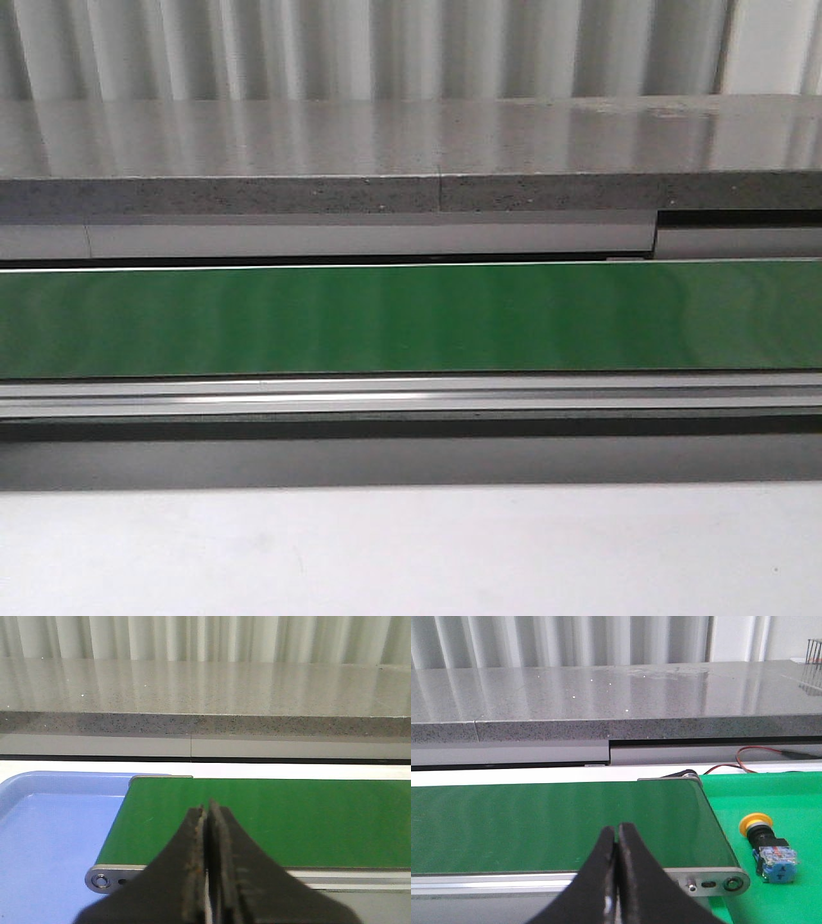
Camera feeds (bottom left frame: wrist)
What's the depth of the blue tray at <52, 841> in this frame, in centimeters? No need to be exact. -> Estimated at 39 centimetres.
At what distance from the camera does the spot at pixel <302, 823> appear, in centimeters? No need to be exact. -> Approximately 32 centimetres.
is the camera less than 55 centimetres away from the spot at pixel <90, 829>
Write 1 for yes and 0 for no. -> 1
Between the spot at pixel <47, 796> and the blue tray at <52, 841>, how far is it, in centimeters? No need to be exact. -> Roughly 11 centimetres in a straight line.
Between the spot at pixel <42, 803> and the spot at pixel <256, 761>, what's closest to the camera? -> The spot at pixel <42, 803> is the nearer one.
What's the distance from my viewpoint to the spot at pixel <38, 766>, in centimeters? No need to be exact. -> Its depth is about 57 centimetres.
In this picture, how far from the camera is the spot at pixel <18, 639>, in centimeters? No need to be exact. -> Somewhere near 101 centimetres.
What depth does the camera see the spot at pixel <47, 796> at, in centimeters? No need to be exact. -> Around 48 centimetres.
